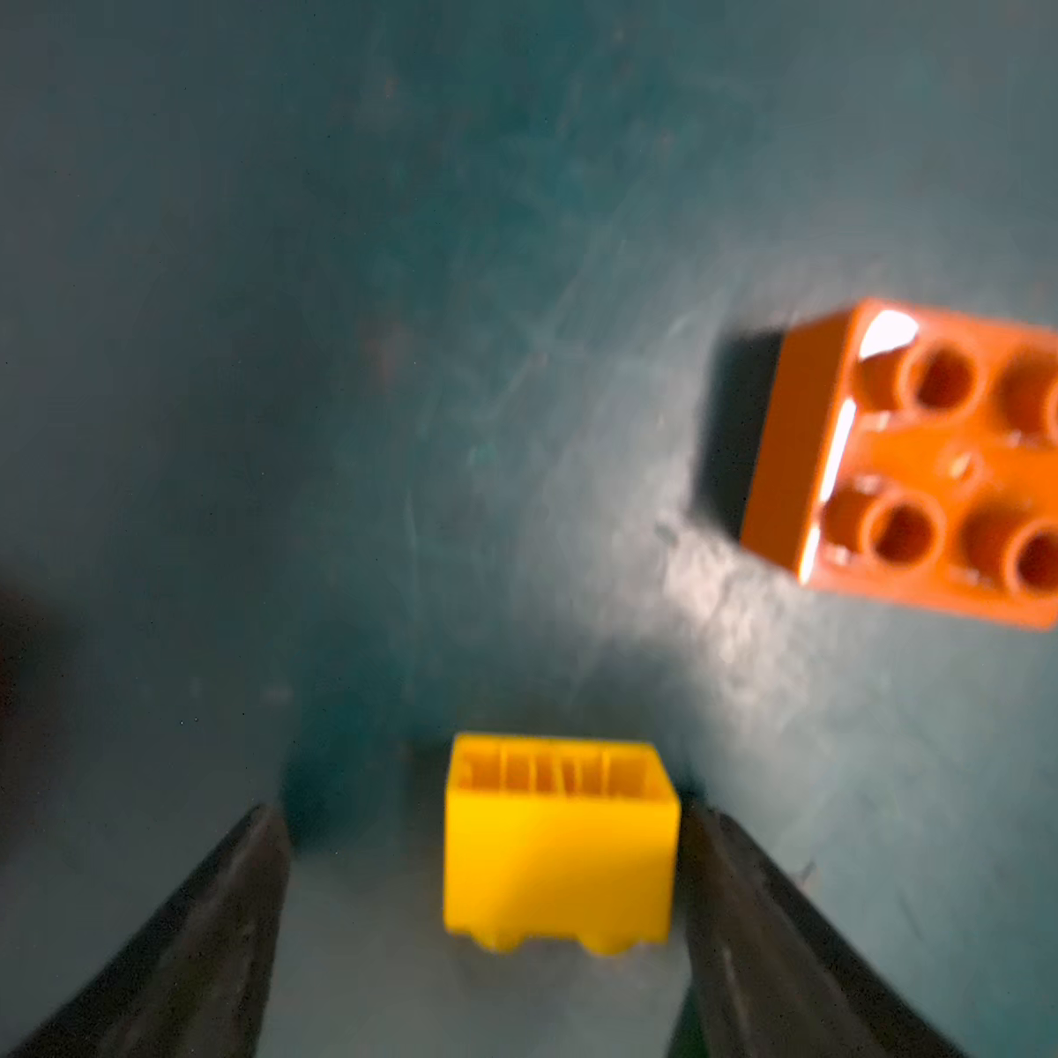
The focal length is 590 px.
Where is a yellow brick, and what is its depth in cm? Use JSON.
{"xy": [561, 809], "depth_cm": 7.9}
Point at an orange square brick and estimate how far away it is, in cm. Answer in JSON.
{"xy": [942, 424], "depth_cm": 6.6}
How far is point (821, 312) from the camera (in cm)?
8.2
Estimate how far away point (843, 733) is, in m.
0.090
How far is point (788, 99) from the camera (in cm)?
7.9
